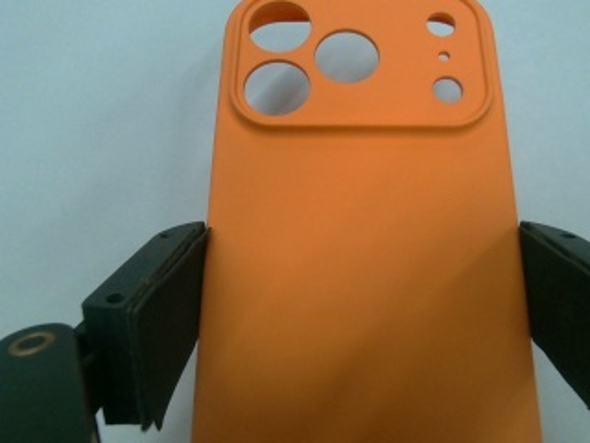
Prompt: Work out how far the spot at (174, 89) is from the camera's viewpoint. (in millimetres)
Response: 152 millimetres.

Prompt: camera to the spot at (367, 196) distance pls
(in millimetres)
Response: 86 millimetres.

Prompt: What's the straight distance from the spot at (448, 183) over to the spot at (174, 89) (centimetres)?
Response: 11.0 centimetres.

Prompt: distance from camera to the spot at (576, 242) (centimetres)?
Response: 7.5 centimetres.

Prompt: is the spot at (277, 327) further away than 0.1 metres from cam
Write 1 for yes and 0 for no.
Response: 0

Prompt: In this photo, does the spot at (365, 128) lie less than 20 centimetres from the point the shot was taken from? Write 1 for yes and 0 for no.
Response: 1

